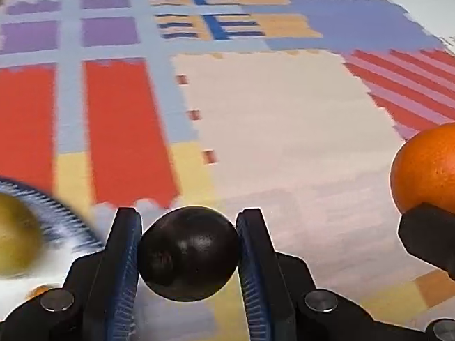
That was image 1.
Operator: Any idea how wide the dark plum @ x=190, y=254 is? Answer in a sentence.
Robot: The dark plum @ x=190, y=254 is approximately 2.8 cm in width.
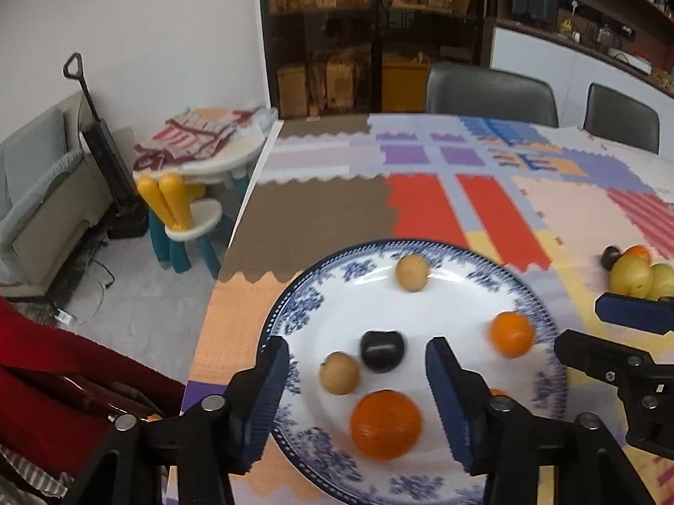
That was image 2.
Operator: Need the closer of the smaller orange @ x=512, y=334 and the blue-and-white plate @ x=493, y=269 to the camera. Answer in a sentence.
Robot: In the depth comparison of the smaller orange @ x=512, y=334 and the blue-and-white plate @ x=493, y=269, the closer one is the smaller orange.
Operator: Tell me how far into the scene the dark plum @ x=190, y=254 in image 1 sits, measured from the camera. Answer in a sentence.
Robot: The dark plum @ x=190, y=254 in image 1 sits 10.4 cm from the camera.
